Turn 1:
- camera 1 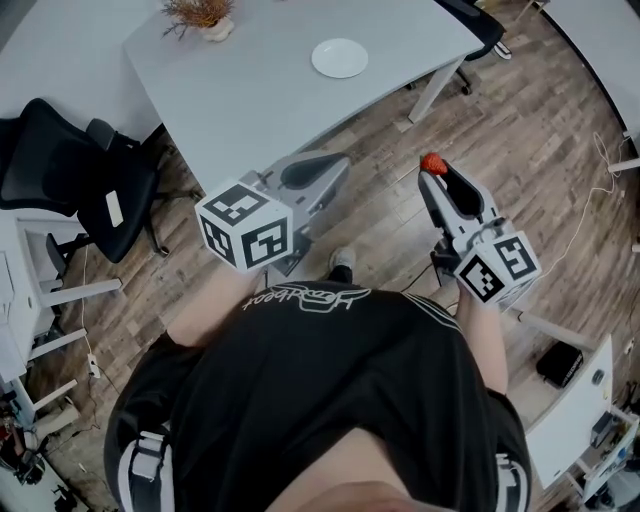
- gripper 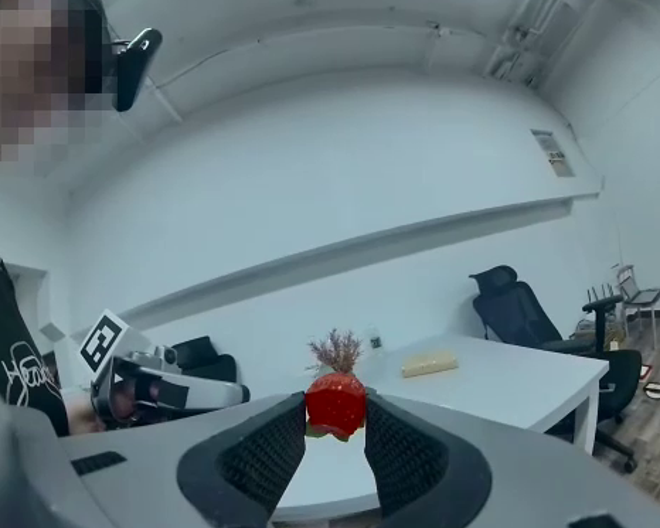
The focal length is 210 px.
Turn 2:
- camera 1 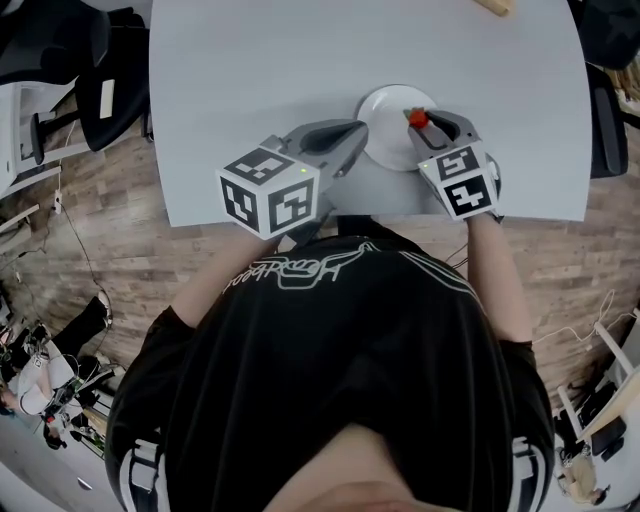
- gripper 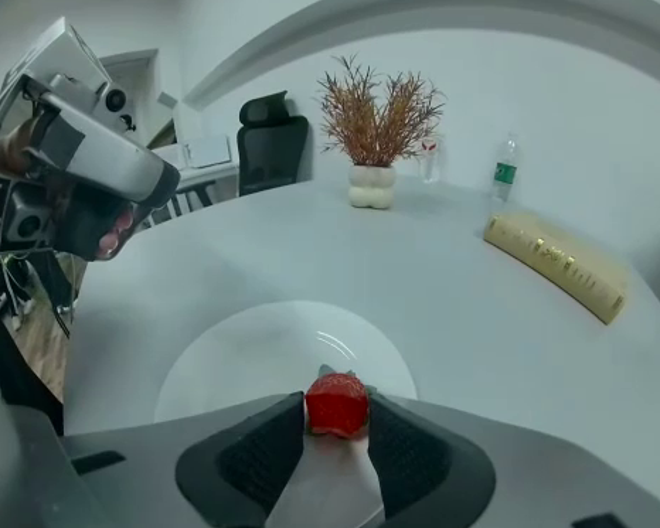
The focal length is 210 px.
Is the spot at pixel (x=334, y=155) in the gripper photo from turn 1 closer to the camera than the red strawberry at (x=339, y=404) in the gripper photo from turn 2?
Nope
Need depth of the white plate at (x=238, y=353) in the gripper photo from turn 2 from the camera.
About 0.13 m
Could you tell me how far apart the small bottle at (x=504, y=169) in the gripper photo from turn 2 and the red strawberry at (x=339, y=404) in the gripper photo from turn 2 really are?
About 0.78 m
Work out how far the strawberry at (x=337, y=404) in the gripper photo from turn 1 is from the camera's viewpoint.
About 0.09 m
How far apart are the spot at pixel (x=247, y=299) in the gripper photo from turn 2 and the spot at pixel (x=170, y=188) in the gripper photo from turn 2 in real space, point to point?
About 0.12 m
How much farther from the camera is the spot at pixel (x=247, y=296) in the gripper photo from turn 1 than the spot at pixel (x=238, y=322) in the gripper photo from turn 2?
1.17 m
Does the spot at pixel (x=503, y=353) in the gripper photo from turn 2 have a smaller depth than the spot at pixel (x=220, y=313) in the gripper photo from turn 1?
Yep
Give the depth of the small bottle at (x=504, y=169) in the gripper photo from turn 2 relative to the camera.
About 0.53 m
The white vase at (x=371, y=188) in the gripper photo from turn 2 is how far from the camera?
About 0.40 m
